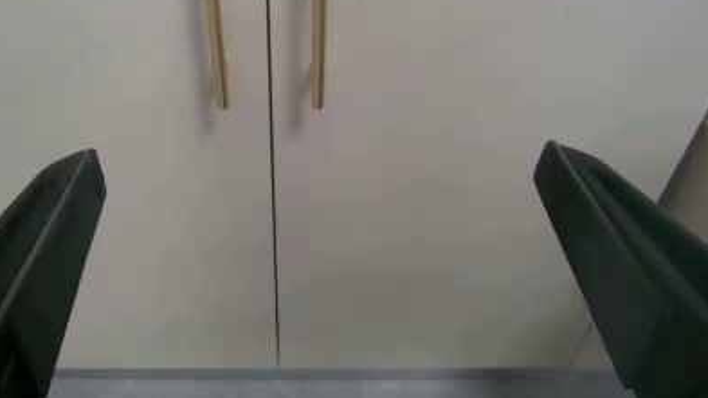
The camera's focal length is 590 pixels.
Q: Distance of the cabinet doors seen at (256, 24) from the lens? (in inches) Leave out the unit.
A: 17.2
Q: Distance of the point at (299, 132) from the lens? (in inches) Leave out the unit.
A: 20.1
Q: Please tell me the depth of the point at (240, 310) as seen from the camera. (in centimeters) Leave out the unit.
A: 67.4
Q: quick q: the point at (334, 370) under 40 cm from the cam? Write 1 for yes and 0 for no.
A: 0
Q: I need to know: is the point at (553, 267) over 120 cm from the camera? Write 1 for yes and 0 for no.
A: 0
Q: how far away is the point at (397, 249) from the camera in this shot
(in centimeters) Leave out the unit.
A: 63.6
